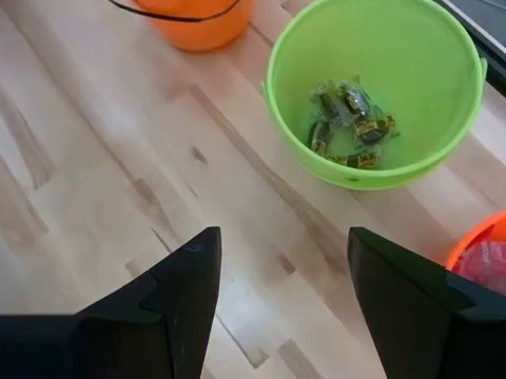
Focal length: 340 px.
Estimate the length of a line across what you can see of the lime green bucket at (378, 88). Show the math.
True size ≈ 14.5 cm
Edge pixels: (266, 95), (481, 95)
Size in the image = 481 - 266 = 215 px
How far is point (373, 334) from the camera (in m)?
0.09
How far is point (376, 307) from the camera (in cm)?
8.8
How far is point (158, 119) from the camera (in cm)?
37.3
